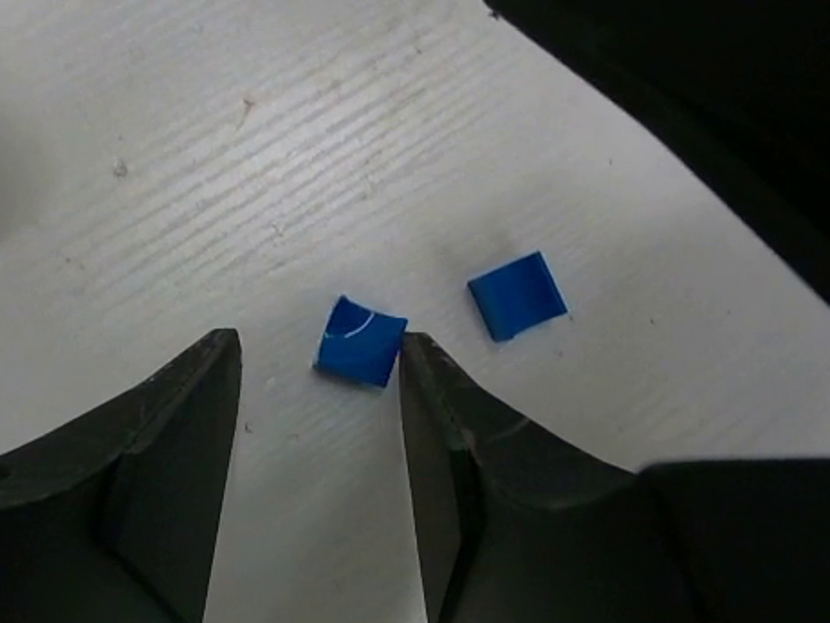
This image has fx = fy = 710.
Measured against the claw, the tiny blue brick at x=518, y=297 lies right.
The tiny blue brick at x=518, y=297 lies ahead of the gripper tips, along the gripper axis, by 0.014 m.
